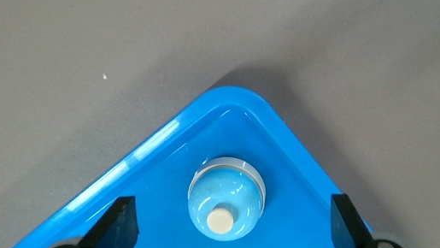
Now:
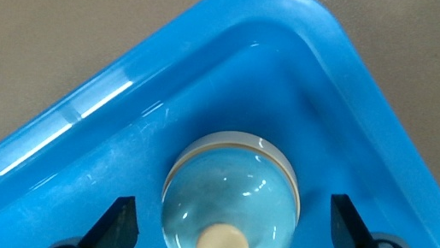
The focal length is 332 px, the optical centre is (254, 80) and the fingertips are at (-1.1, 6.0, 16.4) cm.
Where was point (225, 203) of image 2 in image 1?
[220, 197]
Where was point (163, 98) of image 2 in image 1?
[183, 142]
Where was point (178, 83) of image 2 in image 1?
[191, 134]
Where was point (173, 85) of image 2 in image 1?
[188, 136]
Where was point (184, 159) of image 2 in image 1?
[199, 175]
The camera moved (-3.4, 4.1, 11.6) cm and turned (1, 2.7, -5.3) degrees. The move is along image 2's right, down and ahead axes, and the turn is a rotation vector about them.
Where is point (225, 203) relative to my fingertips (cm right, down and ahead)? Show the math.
In image 1: (220, 197)
Lens distortion: small
Without the rotation = (220, 197) rotated by (-1, -2.7, 5.3) degrees = (193, 200)
Disparity in x = 193 - 225 = -32 px
Pixels from centre = 193 - 254 = -61 px
Depth = (focal length * move right - pixels from centre * move ahead) / disparity = (332 * (-3.4) - (-61) * 11.6) / (-32) = (-1128.8 - (-707.6)) / (-32) = -421.2 / (-32) = 13.2 cm
Right of the camera = (x - centre x) * depth / focal length = (225 - 254) * 13.2 / 332 = -1.2 cm
Down from the camera = (y - centre y) * depth / focal length = (203 - 80) * 13.2 / 332 = 4.9 cm
From the fingertips = (right, down, depth) - fingertips = (-1.2, 4.9, 13.2) - (-1.1, 6.0, 16.4) = (-0.1, -1.1, -3.2) cm
Is that point where the fingertips would close? maybe
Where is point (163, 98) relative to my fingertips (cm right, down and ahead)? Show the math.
In image 1: (183, 142)
Lens distortion: small
Without the rotation = (183, 142) rotated by (-1, -2.7, 5.3) degrees = (160, 141)
Disparity in y = 141 - 98 = 43 px
Pixels from centre = 141 - 80 = 61 px
Depth = (focal length * move down - pixels from centre * move ahead) / disparity = (332 * 4.1 - 61 * 11.6) / 43 = (1361.2 - 707.6) / 43 = 653.6 / 43 = 15.2 cm
Right of the camera = (x - centre x) * depth / focal length = (163 - 254) * 15.2 / 332 = -4.2 cm
Down from the camera = (y - centre y) * depth / focal length = (98 - 80) * 15.2 / 332 = 0.8 cm
From the fingertips = (right, down, depth) - fingertips = (-4.2, 0.8, 15.2) - (-1.1, 6.0, 16.4) = (-3.1, -5.2, -1.2) cm
Is that point where the fingertips would close? no
